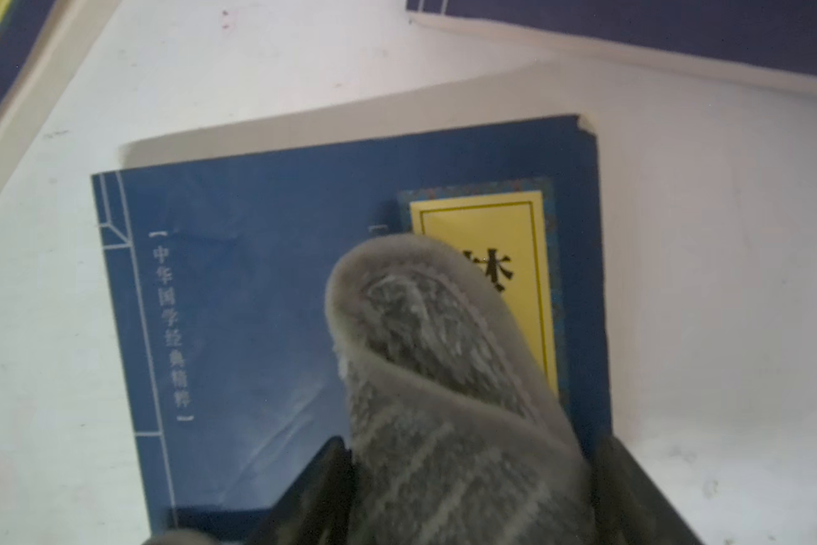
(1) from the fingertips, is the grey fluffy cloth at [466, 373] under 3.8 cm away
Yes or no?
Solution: Yes
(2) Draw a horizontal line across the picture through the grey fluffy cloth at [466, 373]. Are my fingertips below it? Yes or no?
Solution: Yes
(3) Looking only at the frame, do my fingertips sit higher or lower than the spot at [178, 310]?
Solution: Lower
